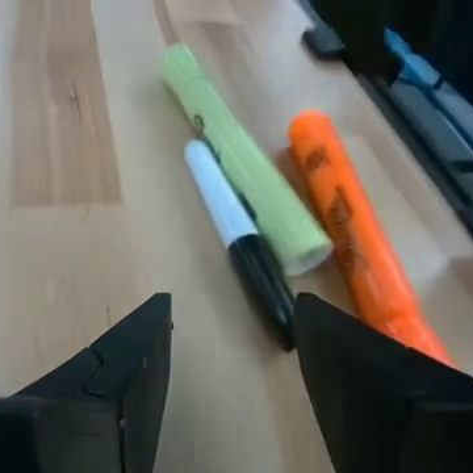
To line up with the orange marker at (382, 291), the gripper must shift right.
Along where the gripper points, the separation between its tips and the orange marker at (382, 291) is 0.9 inches.
